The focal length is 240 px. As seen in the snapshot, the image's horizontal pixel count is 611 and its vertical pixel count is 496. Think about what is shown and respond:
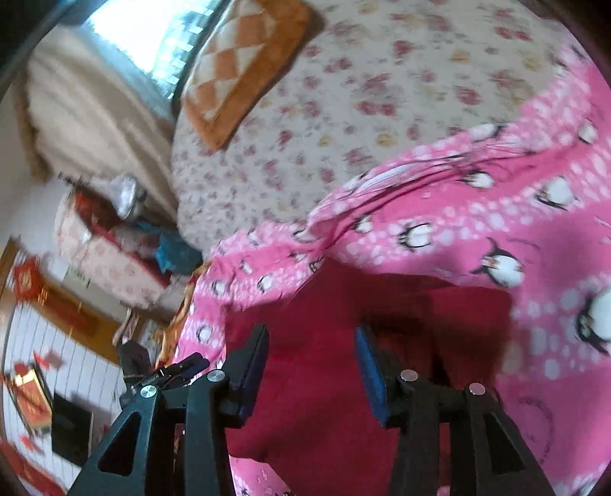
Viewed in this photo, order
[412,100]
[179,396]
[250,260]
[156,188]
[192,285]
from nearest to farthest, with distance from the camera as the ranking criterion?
[179,396]
[412,100]
[250,260]
[192,285]
[156,188]

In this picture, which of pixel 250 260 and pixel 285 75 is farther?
pixel 250 260

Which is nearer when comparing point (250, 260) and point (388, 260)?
point (388, 260)

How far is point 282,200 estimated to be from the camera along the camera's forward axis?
0.46 m

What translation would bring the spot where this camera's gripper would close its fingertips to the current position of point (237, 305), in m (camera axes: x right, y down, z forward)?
(-0.186, 0.056, 0.471)

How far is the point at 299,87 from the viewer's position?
298mm

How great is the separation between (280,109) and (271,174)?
0.14 m

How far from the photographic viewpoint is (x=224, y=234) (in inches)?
26.66

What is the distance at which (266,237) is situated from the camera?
50.5 centimetres

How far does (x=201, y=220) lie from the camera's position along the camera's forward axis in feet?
2.46

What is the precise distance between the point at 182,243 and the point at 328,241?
93.8 cm

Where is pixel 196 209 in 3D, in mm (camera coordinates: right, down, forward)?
(-384, -210, 728)

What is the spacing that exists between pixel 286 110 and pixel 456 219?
32.0 centimetres

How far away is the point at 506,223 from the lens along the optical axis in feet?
0.54

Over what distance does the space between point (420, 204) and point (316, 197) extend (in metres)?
0.19

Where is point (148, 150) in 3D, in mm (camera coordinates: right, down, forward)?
(-626, -475, 681)

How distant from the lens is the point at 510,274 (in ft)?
0.46

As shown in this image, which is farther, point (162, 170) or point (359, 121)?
point (162, 170)

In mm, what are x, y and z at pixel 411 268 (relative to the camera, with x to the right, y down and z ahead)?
(116, -2, 244)

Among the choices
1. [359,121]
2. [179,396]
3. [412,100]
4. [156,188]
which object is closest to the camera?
[179,396]

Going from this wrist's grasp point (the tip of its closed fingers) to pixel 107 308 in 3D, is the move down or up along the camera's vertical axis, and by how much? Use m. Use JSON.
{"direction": "down", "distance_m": 0.284}

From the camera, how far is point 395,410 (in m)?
0.06

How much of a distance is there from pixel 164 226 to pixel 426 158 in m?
1.35

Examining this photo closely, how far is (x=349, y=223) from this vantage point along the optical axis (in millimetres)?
358

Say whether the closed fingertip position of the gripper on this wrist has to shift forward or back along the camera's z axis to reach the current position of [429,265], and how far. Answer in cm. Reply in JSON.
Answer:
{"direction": "forward", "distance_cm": 9.7}

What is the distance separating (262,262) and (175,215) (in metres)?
0.63

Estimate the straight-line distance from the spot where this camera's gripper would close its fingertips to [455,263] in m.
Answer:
0.16
